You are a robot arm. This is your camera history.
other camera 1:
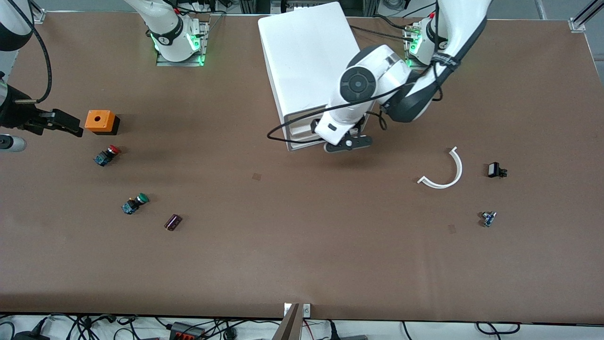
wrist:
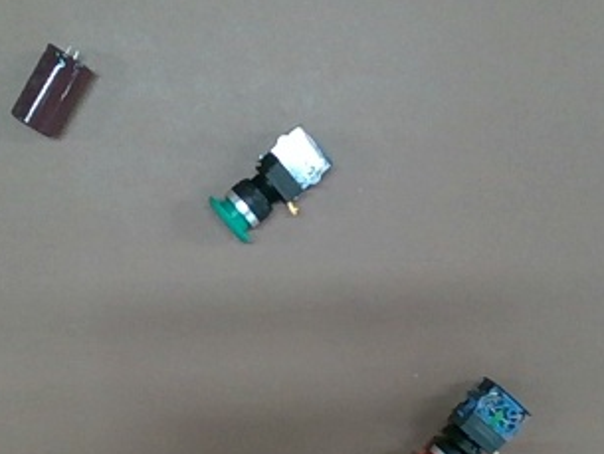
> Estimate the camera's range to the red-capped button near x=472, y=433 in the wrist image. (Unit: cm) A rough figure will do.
about 52 cm
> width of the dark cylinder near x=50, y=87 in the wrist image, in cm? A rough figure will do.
about 3 cm
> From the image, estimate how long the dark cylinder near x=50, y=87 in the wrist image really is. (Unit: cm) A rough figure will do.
about 5 cm
